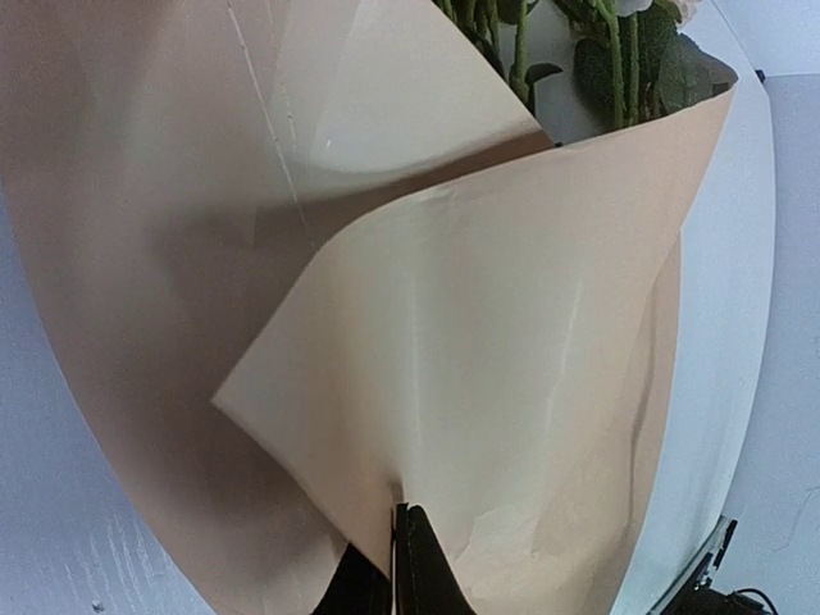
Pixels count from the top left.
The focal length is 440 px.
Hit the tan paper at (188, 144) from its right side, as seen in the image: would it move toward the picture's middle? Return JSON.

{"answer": "no"}

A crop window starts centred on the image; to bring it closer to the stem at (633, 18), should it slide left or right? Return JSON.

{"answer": "right"}

